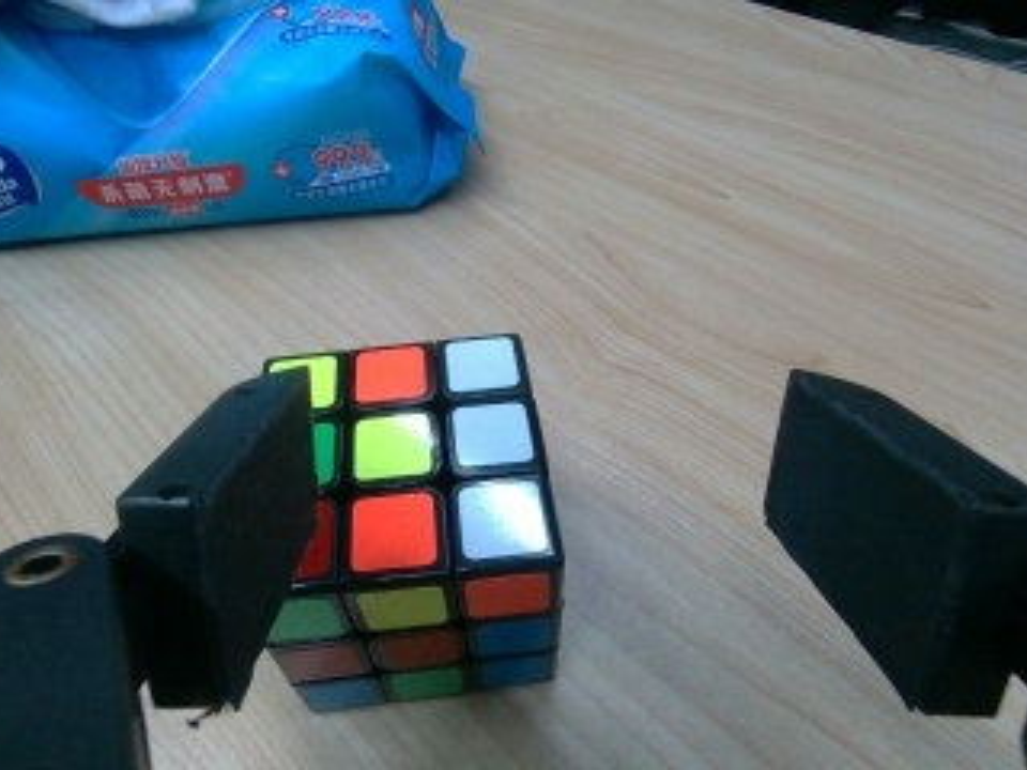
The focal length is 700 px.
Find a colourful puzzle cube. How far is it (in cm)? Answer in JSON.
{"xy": [422, 614], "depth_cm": 12.1}
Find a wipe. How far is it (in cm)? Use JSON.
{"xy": [72, 126], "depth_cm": 24.0}
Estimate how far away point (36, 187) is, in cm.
25.1
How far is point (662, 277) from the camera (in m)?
0.25
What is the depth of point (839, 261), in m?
0.25
